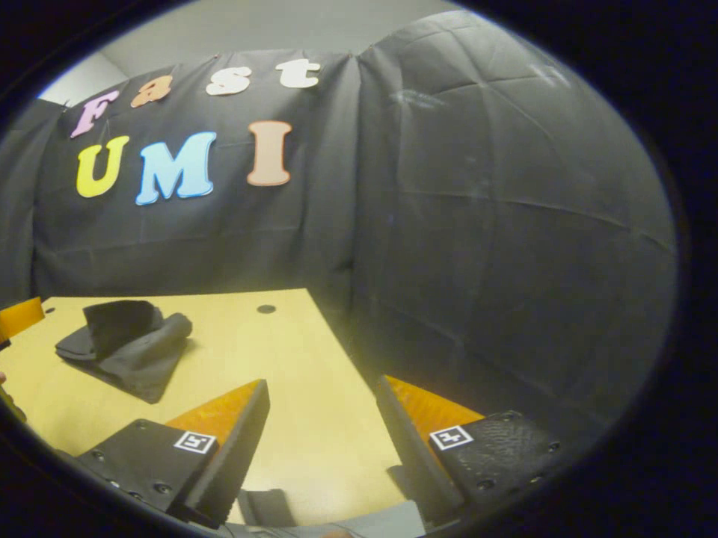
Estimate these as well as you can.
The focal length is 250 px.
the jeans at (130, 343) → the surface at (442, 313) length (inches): 28.6
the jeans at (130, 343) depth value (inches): 10.5
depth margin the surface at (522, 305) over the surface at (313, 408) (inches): 4.3
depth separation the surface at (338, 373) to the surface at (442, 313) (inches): 7.9
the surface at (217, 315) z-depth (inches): 23.5
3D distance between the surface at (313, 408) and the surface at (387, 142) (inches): 35.0
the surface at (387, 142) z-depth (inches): 29.2
